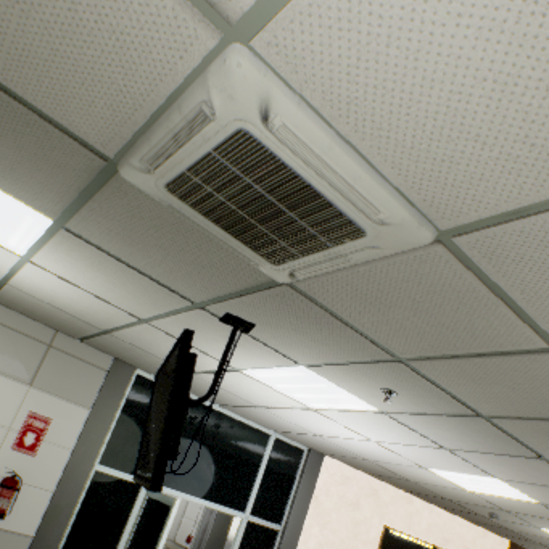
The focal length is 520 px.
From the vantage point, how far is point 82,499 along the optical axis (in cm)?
568

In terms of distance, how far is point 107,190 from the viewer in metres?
2.62

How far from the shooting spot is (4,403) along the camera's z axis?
5438 millimetres

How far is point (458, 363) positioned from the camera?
2990 millimetres

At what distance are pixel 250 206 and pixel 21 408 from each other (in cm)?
460

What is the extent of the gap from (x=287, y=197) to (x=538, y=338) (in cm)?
141

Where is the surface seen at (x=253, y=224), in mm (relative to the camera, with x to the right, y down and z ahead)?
(-88, -195, 2307)

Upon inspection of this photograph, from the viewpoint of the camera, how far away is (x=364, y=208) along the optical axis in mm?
1949

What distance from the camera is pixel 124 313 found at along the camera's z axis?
4377 millimetres

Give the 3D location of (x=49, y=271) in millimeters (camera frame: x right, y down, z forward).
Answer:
(-1729, 10, 4079)

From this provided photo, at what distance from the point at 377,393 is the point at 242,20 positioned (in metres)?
3.12

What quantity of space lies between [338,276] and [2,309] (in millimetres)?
4495

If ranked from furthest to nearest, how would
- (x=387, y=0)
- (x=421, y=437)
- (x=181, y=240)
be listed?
1. (x=421, y=437)
2. (x=181, y=240)
3. (x=387, y=0)

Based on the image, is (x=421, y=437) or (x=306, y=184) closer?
(x=306, y=184)

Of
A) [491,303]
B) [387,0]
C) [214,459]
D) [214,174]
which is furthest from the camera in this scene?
[214,459]

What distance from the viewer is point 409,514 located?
28.2 ft

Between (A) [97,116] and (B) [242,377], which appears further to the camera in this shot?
(B) [242,377]

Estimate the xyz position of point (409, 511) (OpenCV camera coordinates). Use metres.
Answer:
(2.44, 4.27, 8.62)

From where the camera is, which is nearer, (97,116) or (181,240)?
(97,116)

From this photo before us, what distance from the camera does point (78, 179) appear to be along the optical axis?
2.62 meters

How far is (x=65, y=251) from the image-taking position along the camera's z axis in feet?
11.7

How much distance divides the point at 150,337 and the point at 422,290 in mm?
3063

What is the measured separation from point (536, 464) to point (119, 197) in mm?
4090
